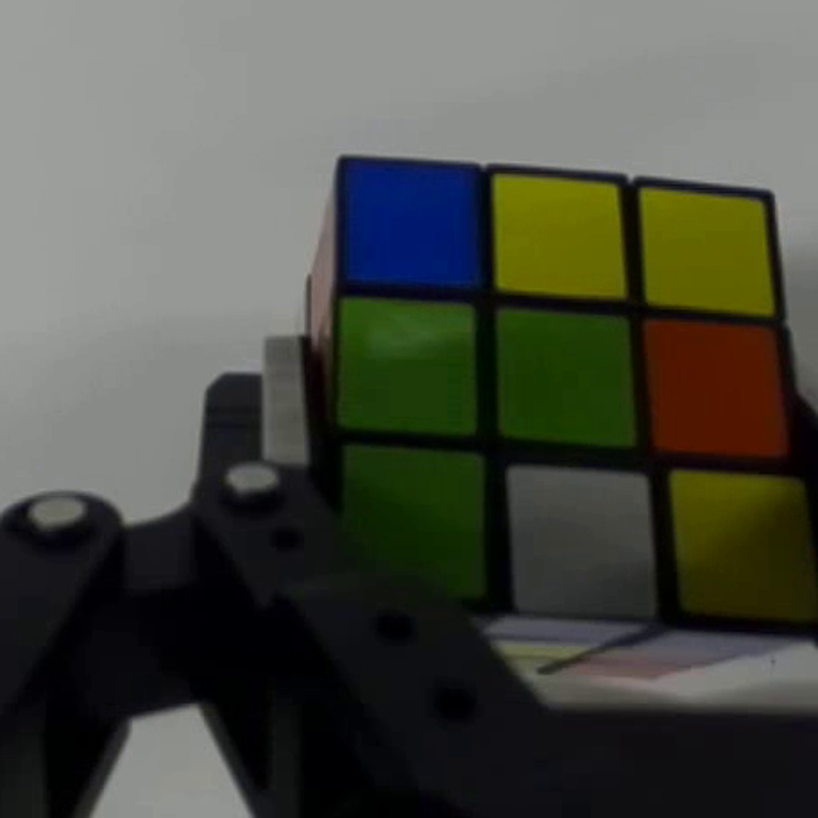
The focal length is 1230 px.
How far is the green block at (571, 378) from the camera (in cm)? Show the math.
True size ≈ 1.7 cm
Edge pixels: (498, 378), (632, 378)
Size in pixels = 632 - 498 = 134 px
Distance = focal length × true size / size in pixels = 1230 × 1.7 / 134 = 15.6 cm
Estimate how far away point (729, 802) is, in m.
0.08
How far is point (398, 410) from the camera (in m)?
0.14
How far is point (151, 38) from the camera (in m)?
0.26
